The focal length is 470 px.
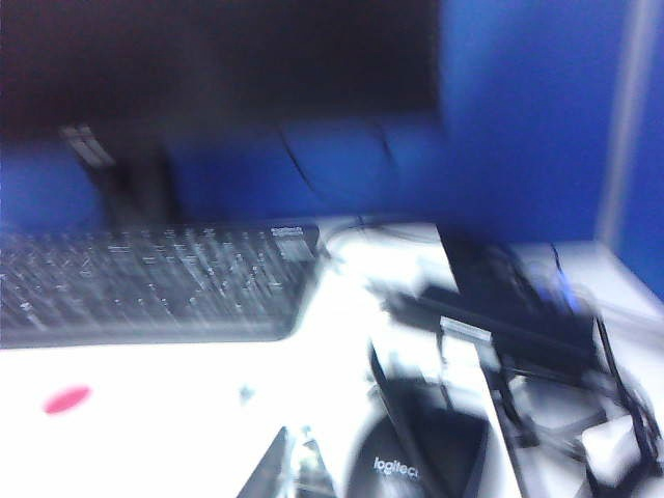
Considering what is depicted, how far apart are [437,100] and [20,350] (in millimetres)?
373

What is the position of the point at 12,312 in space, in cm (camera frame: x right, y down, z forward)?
(-25.3, 5.1, 36.8)

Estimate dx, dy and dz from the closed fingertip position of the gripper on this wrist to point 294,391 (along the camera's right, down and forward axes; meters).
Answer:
(-0.018, 0.050, 0.191)

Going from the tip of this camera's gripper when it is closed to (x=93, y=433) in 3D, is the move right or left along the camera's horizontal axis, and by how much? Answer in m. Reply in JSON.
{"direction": "left", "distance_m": 0.130}

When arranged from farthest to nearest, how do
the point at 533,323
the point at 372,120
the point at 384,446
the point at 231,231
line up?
1. the point at 231,231
2. the point at 372,120
3. the point at 533,323
4. the point at 384,446

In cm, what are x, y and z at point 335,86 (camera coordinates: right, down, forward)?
(-0.2, -12.9, 38.0)

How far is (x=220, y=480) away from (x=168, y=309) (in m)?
0.156

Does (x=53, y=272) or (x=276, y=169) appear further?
(x=276, y=169)

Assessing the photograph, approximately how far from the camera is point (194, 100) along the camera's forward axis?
15.46 inches

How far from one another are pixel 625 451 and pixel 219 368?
0.235 m

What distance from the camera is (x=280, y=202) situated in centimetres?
57.2

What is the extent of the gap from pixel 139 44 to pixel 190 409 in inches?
11.14

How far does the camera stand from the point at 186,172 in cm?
56.2

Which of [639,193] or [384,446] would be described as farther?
[639,193]

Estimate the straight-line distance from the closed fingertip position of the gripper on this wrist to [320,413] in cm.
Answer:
18.2

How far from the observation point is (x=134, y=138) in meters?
0.411

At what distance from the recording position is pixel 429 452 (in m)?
0.200

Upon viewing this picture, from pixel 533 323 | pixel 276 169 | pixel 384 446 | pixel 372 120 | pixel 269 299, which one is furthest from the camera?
pixel 276 169

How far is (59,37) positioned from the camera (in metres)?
0.378

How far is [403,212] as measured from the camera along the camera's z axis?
564 millimetres

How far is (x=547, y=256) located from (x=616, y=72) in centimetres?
20.8

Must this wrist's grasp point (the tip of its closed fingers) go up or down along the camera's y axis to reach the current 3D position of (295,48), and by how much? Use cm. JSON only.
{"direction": "up", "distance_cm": 19.3}

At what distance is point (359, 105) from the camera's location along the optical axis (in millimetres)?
384

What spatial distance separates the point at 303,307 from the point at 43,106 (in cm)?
28.1

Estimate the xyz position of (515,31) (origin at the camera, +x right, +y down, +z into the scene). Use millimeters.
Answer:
(174, -213, 467)

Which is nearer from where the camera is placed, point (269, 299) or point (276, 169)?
point (269, 299)

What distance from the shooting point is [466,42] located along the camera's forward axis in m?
0.475
